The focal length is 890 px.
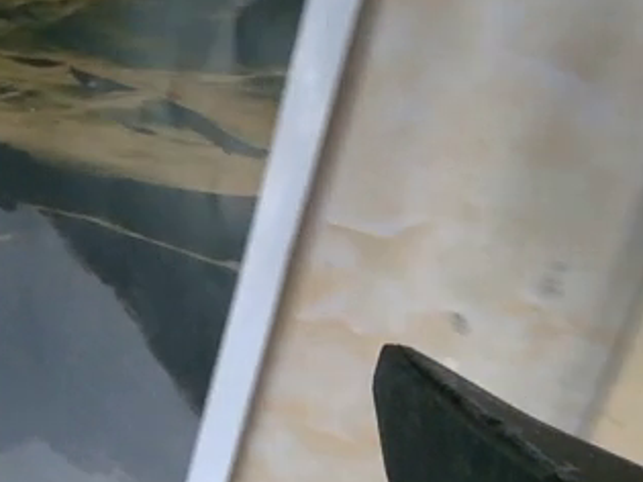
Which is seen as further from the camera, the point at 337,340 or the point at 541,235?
the point at 337,340

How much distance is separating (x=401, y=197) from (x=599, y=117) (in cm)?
4.9

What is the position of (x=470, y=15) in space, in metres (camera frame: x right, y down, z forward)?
(0.033, -0.052, 0.214)

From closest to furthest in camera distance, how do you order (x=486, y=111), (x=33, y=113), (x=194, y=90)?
(x=486, y=111)
(x=194, y=90)
(x=33, y=113)

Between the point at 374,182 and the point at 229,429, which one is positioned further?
the point at 229,429

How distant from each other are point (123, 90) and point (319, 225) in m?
0.068

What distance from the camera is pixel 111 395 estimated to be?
0.278 metres

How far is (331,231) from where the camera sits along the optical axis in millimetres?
240

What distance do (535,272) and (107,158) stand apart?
0.400 feet

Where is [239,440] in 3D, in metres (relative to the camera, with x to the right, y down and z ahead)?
(-0.025, 0.060, 0.265)

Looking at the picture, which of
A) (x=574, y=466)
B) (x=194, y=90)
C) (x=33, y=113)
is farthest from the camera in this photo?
(x=33, y=113)

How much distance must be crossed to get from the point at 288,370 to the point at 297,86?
81 millimetres

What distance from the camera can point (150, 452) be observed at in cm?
27.7

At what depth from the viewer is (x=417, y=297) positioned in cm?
23.6

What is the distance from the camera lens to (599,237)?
217mm

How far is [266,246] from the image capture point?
0.243 meters

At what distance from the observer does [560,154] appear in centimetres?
21.5

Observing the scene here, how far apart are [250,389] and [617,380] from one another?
0.096 meters

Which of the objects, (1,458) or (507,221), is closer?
(507,221)

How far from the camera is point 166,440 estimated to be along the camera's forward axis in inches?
10.75

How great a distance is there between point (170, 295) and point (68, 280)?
0.038 m

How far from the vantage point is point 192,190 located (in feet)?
0.814

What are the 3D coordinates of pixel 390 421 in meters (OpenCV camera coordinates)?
(0.010, 0.029, 0.144)
